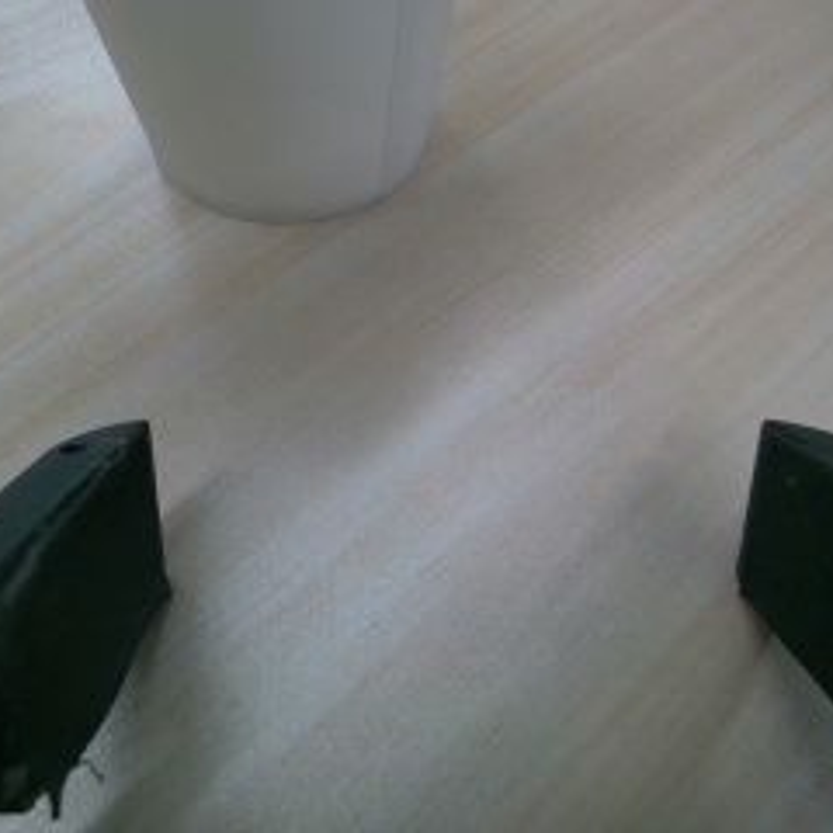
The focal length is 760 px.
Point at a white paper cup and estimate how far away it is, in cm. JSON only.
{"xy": [282, 88], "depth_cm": 10.9}
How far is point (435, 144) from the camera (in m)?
0.14
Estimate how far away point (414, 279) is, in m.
0.13
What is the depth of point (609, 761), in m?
0.09
